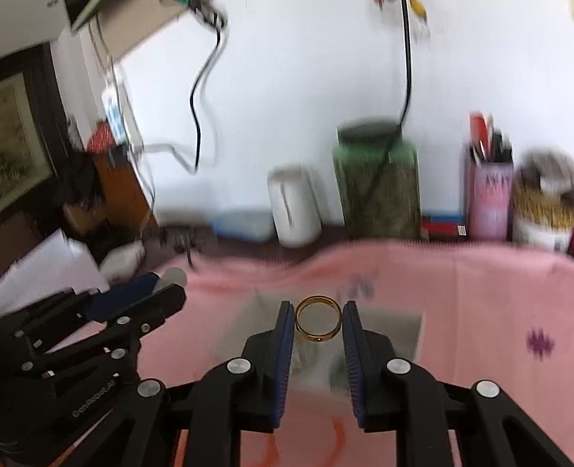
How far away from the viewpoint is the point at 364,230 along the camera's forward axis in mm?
392

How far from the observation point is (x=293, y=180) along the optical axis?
1.419 feet

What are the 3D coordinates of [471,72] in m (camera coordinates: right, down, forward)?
(0.233, -0.213, 0.282)

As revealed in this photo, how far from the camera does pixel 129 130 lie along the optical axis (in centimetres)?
57.7

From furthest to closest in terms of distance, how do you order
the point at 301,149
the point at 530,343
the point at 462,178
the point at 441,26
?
1. the point at 301,149
2. the point at 462,178
3. the point at 441,26
4. the point at 530,343

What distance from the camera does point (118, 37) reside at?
456mm

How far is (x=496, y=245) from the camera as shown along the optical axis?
30.2 cm

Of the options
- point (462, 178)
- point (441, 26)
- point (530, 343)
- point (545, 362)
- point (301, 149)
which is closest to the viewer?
point (545, 362)

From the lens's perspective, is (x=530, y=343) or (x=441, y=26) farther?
(x=441, y=26)

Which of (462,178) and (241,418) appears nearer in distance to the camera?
(241,418)

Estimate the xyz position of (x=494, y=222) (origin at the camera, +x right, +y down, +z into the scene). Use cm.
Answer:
(27.1, -1.6, 31.6)

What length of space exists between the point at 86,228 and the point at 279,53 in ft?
8.28

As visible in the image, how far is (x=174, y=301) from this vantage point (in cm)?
16.4

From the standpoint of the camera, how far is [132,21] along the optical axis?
1.384 ft

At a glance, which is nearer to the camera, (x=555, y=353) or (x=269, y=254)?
(x=555, y=353)

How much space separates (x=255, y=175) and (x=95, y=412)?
47.8 centimetres

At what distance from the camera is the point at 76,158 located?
2028mm

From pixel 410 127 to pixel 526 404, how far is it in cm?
36.5

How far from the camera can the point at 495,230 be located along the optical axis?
1.050ft

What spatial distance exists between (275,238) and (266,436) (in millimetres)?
344

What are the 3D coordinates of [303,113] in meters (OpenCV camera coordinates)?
(0.023, -0.184, 0.423)

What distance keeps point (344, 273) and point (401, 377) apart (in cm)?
30.9

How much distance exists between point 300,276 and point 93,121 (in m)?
2.72
